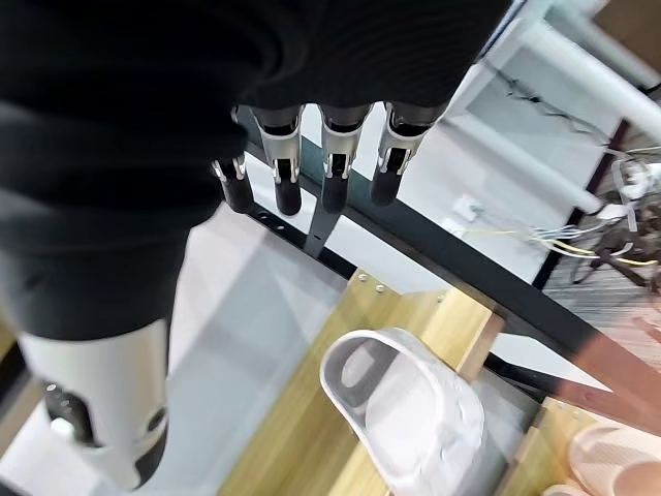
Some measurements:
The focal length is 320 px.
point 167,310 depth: 0.07 m
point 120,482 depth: 0.08 m
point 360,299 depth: 0.61 m
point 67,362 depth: 0.06 m
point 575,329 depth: 0.26 m
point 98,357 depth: 0.06 m
